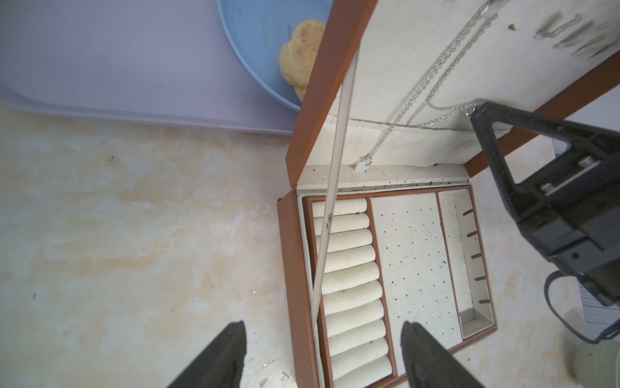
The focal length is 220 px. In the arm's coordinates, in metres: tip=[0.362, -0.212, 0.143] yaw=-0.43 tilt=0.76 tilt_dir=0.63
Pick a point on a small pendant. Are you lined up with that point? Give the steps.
Small pendant: at (362, 166)
Going straight down, the gripper lands at: (261, 284)
Error right in the picture ≈ 0.071 m
Error up in the picture ≈ 0.097 m
Picture right, in the arm's axes = (cos(yaw), sin(yaw)) = (cos(-0.43), sin(-0.43)) = (0.909, -0.417)
Picture up, in the arm's axes = (-sin(yaw), cos(yaw)) = (0.417, 0.909)
Move = error right · picture right + error up · picture up = 0.071 · (0.909, -0.417) + 0.097 · (0.417, 0.909) = (0.105, 0.059) m
Target = tip + move = (0.362, -0.212) + (0.105, 0.059) = (0.467, -0.153) m
Length of the move = √(0.105² + 0.059²) = 0.120 m
Lined up (within 0.02 m)? 0.120 ≥ 0.02, so no
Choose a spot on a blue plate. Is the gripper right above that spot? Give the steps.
Blue plate: at (259, 23)
Going straight down, the gripper lands at: (261, 284)
Error right in the picture ≈ -0.015 m
Error up in the picture ≈ 0.253 m
Picture right, in the arm's axes = (cos(yaw), sin(yaw)) = (cos(-0.43), sin(-0.43)) = (0.909, -0.417)
Picture up, in the arm's axes = (-sin(yaw), cos(yaw)) = (0.417, 0.909)
Move = error right · picture right + error up · picture up = -0.015 · (0.909, -0.417) + 0.253 · (0.417, 0.909) = (0.092, 0.236) m
Target = tip + move = (0.362, -0.212) + (0.092, 0.236) = (0.454, 0.024) m
Length of the move = √(0.092² + 0.236²) = 0.253 m
Lined up (within 0.02 m)? 0.253 ≥ 0.02, so no
